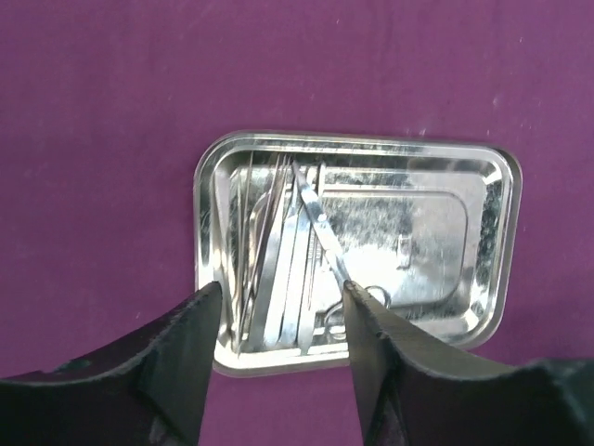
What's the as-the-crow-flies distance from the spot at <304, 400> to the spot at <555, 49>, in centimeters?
Roughly 33.3 centimeters
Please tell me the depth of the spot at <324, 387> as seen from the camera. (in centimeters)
Roughly 27.7 centimeters
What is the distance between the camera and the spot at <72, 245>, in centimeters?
Roughly 21.5 centimeters
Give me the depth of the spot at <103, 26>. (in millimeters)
Roughly 200 millimeters
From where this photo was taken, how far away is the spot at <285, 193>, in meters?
Roughly 0.241 meters
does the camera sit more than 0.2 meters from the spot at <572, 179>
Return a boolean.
True
